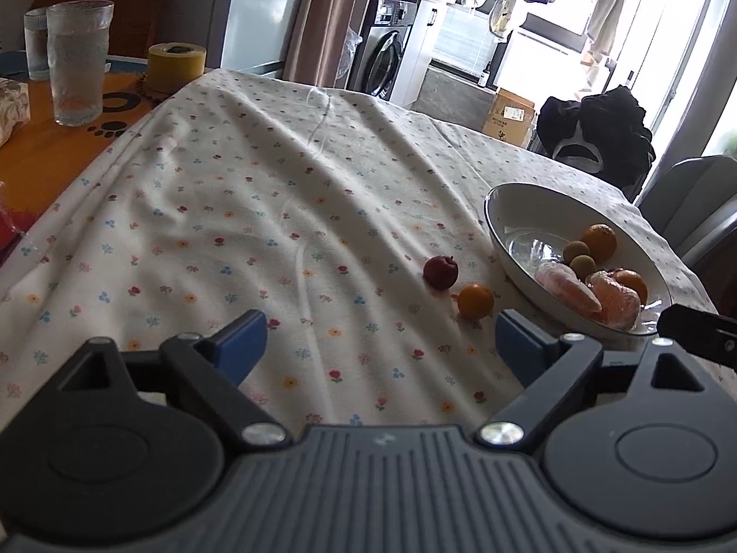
Question: Splitting the photo down the middle, which half would be safe to throw away if the part of the white bowl at pixel (532, 222) is needed, left or right?
Answer: left

Question: If you swept your gaze across the photo from one side edge to the other, which edge, left or right, should you start from to reach the white bowl at pixel (532, 222) as early as possible?
Answer: right

